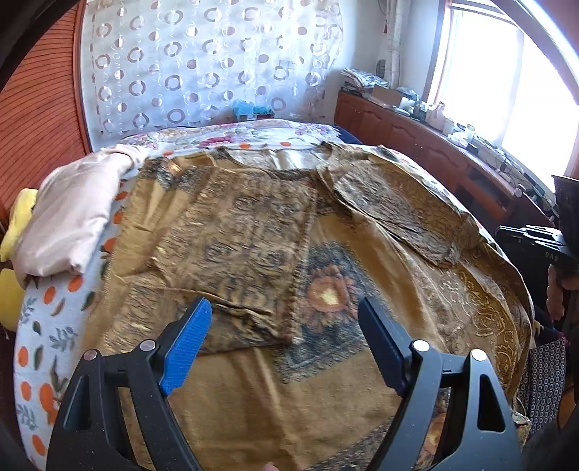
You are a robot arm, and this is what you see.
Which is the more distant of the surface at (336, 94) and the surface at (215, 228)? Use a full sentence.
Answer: Looking at the surface at (336, 94) and the surface at (215, 228), the one further back is the surface at (336, 94).
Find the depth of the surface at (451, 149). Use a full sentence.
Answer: Judging by eye, the surface at (451, 149) is 39.4 inches from the camera.
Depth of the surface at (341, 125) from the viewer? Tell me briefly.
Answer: The surface at (341, 125) sits 76.7 inches from the camera.
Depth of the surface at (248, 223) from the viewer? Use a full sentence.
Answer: The surface at (248, 223) appears at a camera distance of 8.3 inches.
